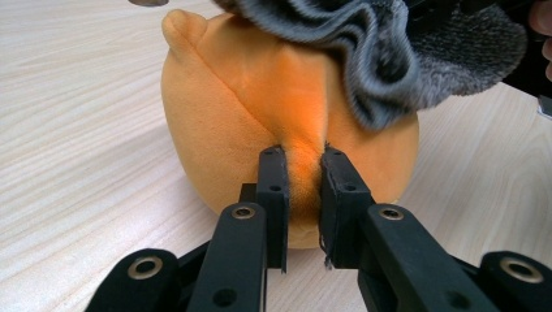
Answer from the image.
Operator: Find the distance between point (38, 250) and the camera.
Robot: It's roughly 0.141 m from the lens.
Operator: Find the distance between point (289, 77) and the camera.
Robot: It's roughly 0.115 m from the lens.
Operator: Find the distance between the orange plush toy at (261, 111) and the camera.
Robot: It's roughly 0.100 m from the lens.
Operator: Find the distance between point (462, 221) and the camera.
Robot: It's roughly 0.197 m from the lens.
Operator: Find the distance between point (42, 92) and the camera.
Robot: It's roughly 0.217 m from the lens.
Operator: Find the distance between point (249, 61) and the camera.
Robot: It's roughly 0.108 m from the lens.
